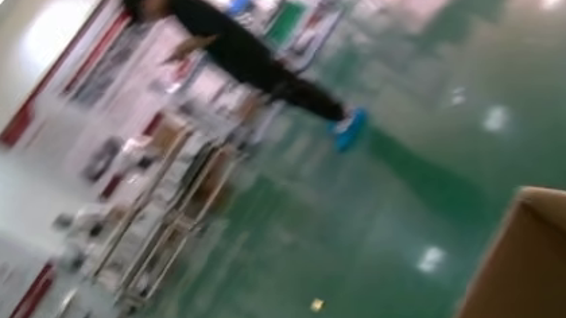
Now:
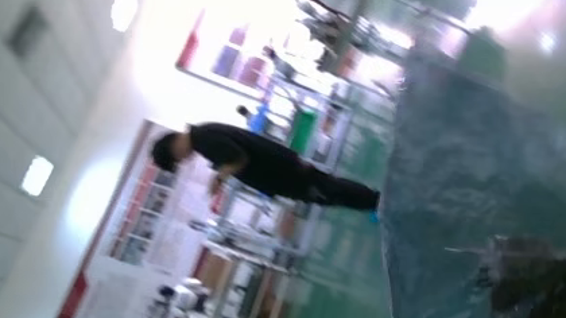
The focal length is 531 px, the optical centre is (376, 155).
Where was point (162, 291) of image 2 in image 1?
[109, 141]
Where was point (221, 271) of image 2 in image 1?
[173, 137]
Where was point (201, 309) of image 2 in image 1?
[144, 169]
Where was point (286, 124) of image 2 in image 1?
[269, 9]
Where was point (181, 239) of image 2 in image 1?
[138, 95]
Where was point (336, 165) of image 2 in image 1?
[309, 64]
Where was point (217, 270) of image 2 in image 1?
[169, 134]
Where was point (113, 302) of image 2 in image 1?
[58, 140]
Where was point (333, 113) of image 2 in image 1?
[320, 11]
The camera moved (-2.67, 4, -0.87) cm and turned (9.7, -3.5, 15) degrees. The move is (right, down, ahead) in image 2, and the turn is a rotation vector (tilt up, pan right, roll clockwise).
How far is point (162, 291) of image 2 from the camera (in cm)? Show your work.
Same point in image 1: (109, 141)
Lens distortion: small
Without the rotation = (109, 141) rotated by (-9.7, 3.5, -15) degrees = (160, 295)
Shift in y = 295 - 291 = 4 px, too small to triangulate
Depth by eye: about 658.9 cm
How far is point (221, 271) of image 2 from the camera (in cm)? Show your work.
Same point in image 1: (173, 137)
Lens distortion: small
Without the rotation = (173, 137) rotated by (-9.7, 3.5, -15) degrees = (220, 275)
Shift in y = 275 - 271 = 4 px, too small to triangulate
Depth by eye: about 623.8 cm
